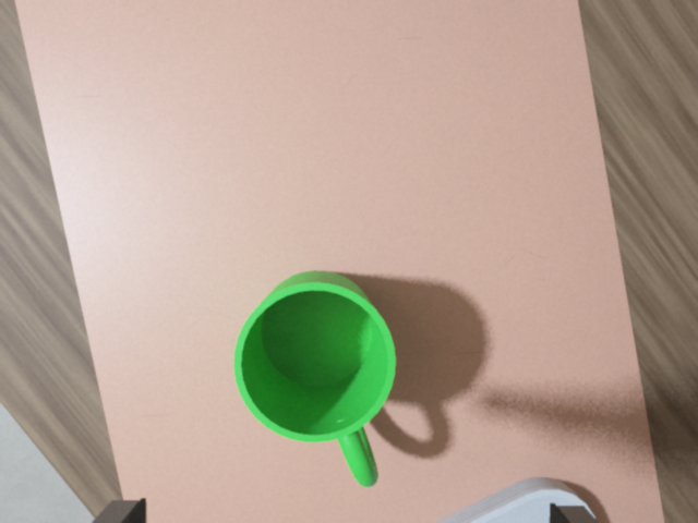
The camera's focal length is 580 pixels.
Pointing the TCP at the spot at (248, 301) means moving it in the image up.
Right now, the mug at (317, 365) is 0.17 m from the gripper tips.
Taken left-right from the claw, the spot at (85, 217) is located 0.14 m to the left.
The up/down move of the end effector in its own frame that lines it up with the spot at (496, 323) is 0.02 m up.
To line up with the spot at (248, 301), the gripper must shift left.
The remaining forward travel before the fingers are even with the spot at (85, 217) is 0.17 m.
